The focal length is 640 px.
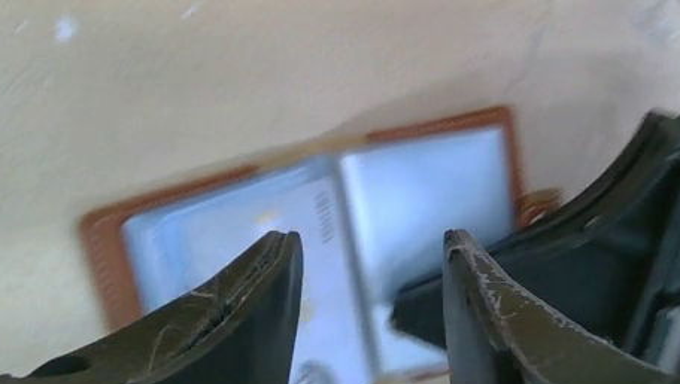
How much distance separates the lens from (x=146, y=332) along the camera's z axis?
0.295 ft

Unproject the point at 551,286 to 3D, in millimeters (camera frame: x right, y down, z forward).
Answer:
(69, 31, 205)

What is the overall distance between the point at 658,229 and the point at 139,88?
0.544 ft

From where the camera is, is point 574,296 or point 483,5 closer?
point 574,296

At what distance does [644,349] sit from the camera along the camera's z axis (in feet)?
0.616

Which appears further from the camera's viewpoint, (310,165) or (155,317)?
(310,165)

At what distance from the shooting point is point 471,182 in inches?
9.55

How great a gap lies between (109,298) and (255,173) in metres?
0.061

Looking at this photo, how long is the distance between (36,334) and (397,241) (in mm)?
119

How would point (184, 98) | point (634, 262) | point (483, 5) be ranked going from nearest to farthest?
point (634, 262)
point (184, 98)
point (483, 5)

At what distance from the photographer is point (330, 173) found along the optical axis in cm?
22.7

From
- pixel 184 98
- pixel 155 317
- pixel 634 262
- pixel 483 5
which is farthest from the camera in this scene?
pixel 483 5

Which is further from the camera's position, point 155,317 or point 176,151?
point 176,151

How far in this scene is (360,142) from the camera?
0.244 m

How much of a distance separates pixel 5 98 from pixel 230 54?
0.067 metres

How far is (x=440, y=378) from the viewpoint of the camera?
0.283 meters

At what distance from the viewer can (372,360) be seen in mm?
248

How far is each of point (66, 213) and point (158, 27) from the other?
0.064m

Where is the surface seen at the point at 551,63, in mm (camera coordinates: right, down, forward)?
(96, -59, 280)

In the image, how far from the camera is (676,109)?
1.069ft

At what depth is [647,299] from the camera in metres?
0.186

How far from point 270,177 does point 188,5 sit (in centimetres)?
6.2

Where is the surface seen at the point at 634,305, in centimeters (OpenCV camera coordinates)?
(9.0, 3.5, 19.0)
